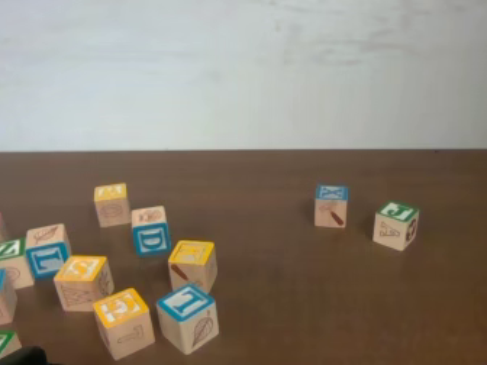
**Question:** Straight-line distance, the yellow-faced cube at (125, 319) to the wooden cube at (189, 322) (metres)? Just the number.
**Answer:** 0.042

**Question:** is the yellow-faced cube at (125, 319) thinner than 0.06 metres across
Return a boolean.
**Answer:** True

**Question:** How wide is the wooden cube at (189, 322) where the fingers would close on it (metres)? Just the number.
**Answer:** 0.042

